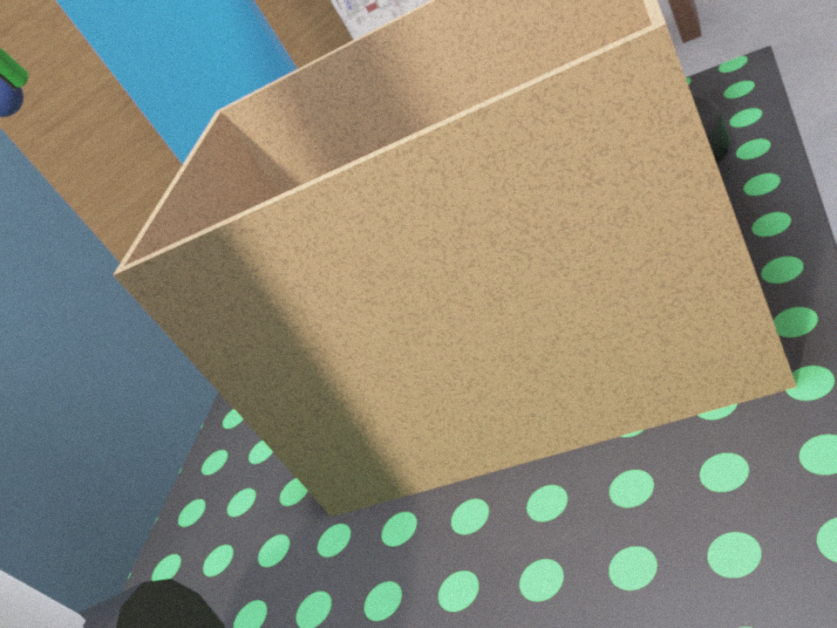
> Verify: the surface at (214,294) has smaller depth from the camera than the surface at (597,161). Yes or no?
no
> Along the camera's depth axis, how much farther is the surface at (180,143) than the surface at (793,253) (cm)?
152
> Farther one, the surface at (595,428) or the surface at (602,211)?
surface at (595,428)
